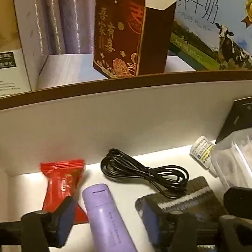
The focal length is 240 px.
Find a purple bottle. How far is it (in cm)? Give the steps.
Pixel: (111, 229)
Opposite edges: (92, 237), (124, 223)
Span in the image = sqrt((124 - 92)^2 + (237 - 223)^2) = 35 px
Real span ≈ 3.3 cm
Distance = focal length * real span / span in the image = 240 * 3.3 / 35 = 22.6 cm
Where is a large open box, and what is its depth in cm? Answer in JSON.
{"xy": [84, 120], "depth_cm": 22.2}
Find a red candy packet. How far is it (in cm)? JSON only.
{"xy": [63, 182], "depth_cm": 23.3}
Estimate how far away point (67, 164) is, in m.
0.254
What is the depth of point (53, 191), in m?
0.232
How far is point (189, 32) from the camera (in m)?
0.383
